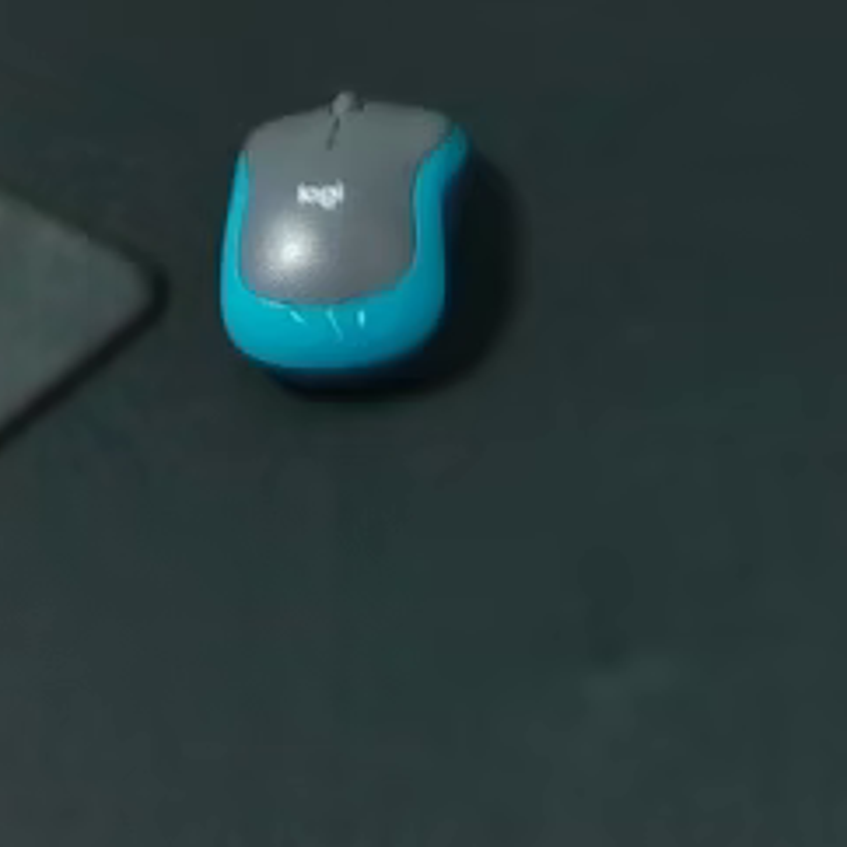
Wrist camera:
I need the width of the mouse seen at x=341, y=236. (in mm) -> 55 millimeters
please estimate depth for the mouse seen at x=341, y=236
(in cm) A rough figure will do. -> 50 centimeters
